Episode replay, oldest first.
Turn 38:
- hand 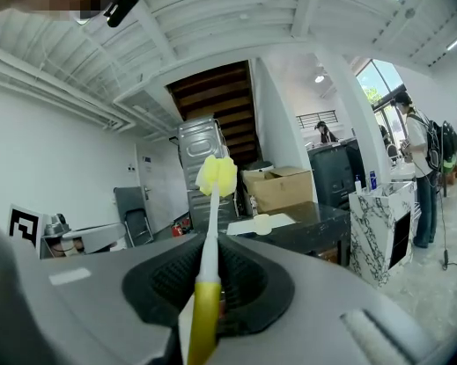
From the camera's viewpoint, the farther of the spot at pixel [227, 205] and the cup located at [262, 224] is the spot at pixel [227, 205].
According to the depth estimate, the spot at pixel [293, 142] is 136 centimetres from the camera.
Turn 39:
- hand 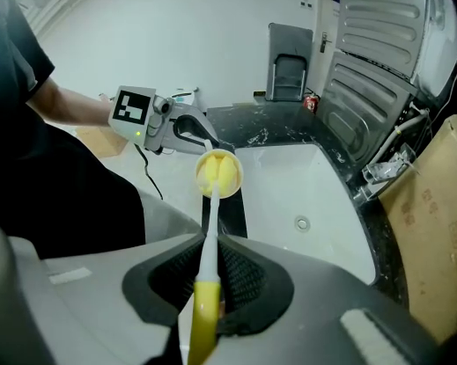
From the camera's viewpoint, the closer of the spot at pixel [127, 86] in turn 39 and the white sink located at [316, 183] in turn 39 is the spot at pixel [127, 86] in turn 39.
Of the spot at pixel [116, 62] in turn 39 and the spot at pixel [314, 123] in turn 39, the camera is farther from the spot at pixel [116, 62] in turn 39.
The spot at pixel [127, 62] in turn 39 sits 111 centimetres from the camera.
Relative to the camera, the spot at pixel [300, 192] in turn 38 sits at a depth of 111 centimetres.
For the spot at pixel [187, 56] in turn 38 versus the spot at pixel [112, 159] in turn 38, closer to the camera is the spot at pixel [187, 56] in turn 38.
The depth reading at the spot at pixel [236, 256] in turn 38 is 8 centimetres.
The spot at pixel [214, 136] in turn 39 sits 24 centimetres from the camera.
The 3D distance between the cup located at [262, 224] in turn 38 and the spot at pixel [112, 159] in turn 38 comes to 253 centimetres.
